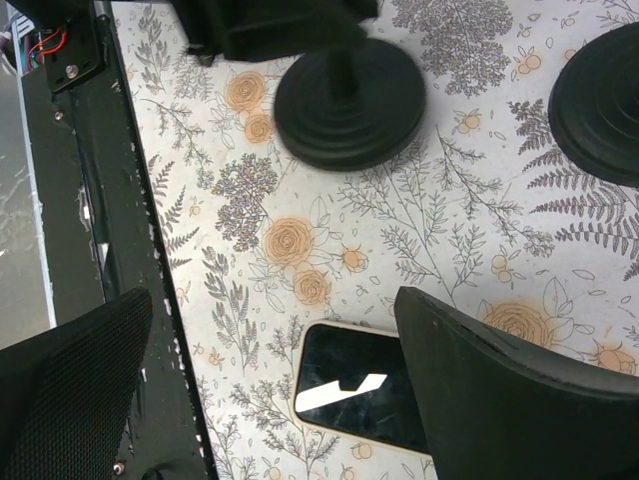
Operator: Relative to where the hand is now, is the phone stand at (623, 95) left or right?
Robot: The answer is right.
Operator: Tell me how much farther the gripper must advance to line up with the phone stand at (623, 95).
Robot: 0.17 m from the fingertips.
